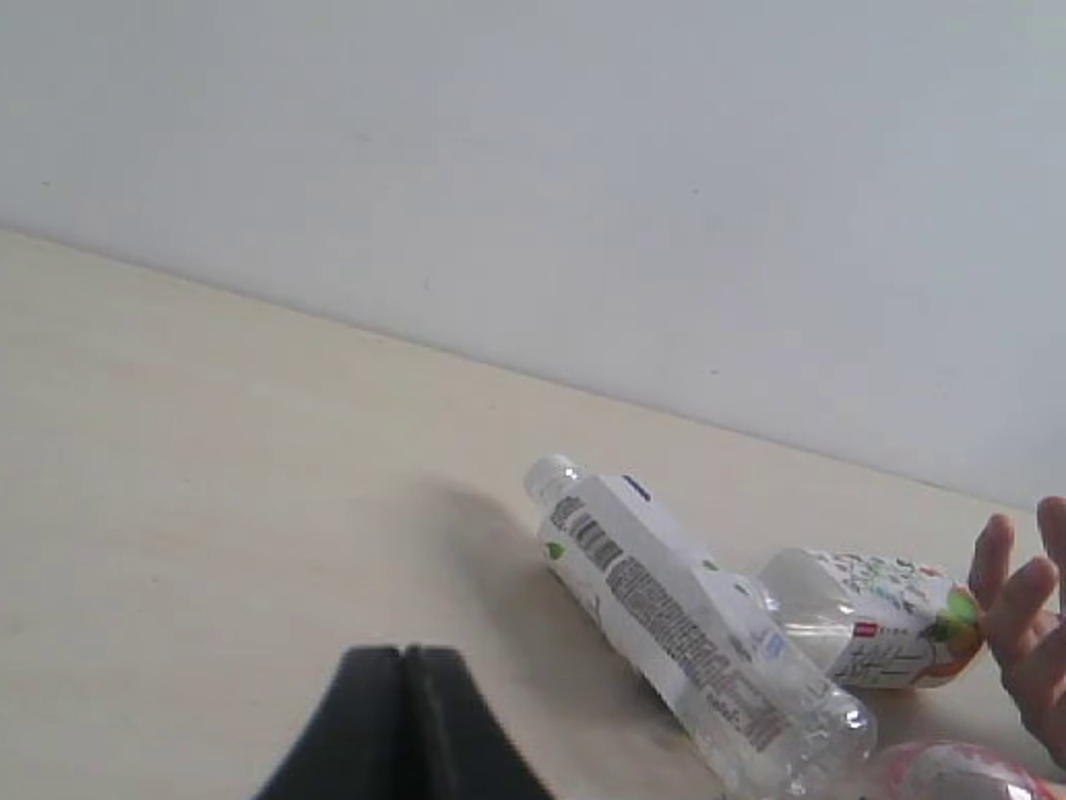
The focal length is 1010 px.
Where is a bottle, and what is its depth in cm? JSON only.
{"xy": [769, 722], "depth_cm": 40.9}
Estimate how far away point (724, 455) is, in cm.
76.3
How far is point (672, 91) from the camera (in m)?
0.65
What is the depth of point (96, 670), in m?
0.37
